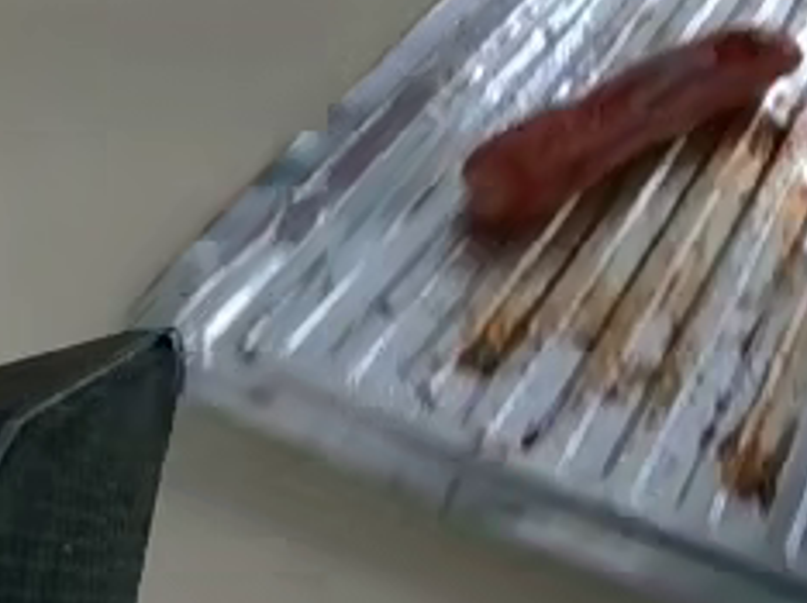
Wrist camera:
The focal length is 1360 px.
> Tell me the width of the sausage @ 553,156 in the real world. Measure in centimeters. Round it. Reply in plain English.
Edge to edge, the sausage @ 553,156 spans 2cm.
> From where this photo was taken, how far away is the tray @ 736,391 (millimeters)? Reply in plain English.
Looking through the camera, the tray @ 736,391 is about 254mm away.
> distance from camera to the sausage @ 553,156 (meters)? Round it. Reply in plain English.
The distance between the lens and the sausage @ 553,156 is 0.28m.
